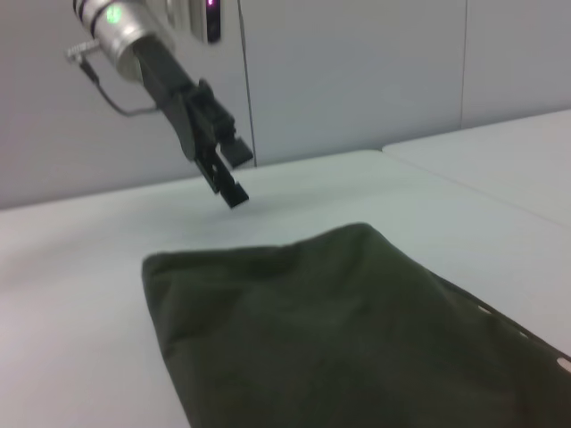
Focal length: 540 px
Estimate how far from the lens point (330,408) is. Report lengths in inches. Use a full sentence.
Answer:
The distance between the camera and point (330,408) comes out to 12.5 inches.
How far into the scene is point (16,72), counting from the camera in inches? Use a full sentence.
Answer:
In this image, the depth of point (16,72) is roughly 27.6 inches.
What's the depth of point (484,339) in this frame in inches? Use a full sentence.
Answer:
Relative to the camera, point (484,339) sits at a depth of 14.9 inches.
